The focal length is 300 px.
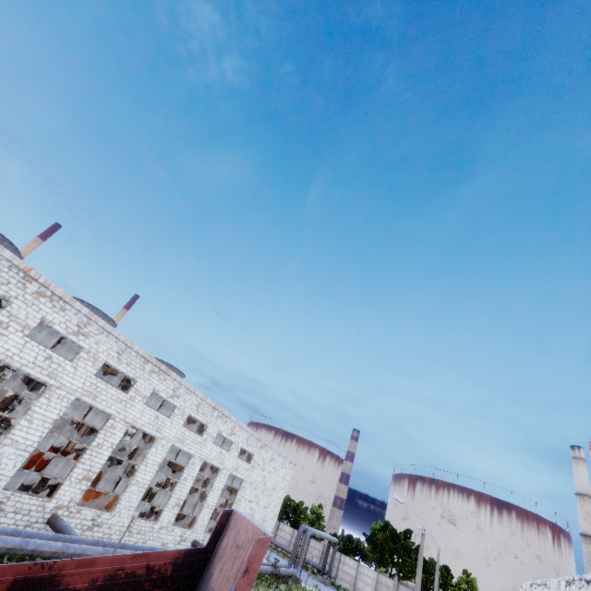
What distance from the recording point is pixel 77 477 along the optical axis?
60.3 feet

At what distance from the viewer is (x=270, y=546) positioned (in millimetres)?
49625

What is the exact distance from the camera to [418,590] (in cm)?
1988

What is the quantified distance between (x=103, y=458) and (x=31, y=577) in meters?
14.3

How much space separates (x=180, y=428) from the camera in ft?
81.4

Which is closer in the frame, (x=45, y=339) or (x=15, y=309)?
(x=15, y=309)

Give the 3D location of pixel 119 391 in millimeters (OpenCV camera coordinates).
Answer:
(-12176, 6679, 20453)

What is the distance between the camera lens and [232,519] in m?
9.65

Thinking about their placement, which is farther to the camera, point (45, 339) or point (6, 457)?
point (45, 339)

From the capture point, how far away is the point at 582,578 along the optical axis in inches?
303

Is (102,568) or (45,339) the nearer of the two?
(102,568)

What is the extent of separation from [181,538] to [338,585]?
108ft

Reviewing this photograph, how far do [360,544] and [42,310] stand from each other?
57.6 meters

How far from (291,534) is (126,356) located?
159ft

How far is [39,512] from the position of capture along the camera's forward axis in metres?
16.8

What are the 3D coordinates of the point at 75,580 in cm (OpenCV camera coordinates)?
(-575, 744, 772)

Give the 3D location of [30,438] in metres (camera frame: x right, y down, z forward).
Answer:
(-14.71, 7.91, 16.38)

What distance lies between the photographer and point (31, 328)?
16.3 m

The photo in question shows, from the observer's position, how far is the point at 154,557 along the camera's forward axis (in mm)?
8609

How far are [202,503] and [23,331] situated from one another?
2153cm

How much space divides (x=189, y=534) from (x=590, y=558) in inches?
4154

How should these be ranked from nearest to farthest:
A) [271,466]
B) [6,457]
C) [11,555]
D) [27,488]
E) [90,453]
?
[11,555] < [6,457] < [90,453] < [27,488] < [271,466]

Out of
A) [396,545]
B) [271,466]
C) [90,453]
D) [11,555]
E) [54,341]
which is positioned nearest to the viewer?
[11,555]
